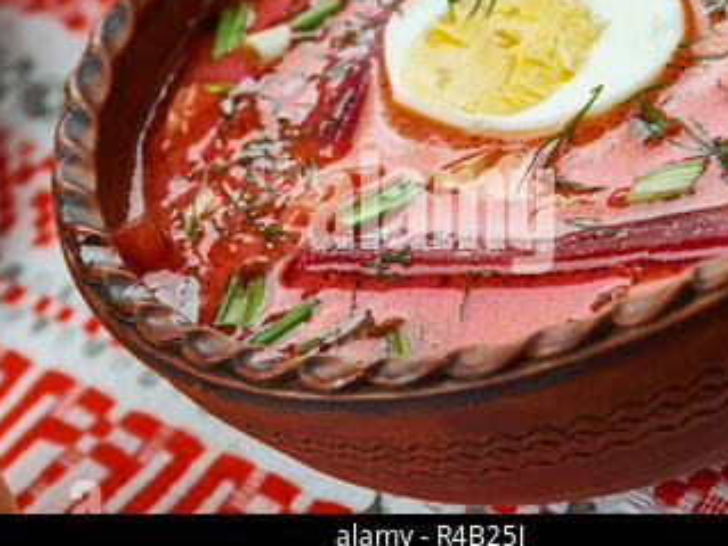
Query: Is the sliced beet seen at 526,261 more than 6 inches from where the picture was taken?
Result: Yes
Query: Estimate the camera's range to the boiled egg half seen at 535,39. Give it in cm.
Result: Close to 32 centimetres.
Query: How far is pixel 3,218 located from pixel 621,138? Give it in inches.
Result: About 7 inches, straight-line.
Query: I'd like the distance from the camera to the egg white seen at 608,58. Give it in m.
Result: I'd estimate 0.32 metres.
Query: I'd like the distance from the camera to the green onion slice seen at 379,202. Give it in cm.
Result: 32 centimetres from the camera.
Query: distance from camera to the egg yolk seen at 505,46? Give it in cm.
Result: 33 centimetres or so.
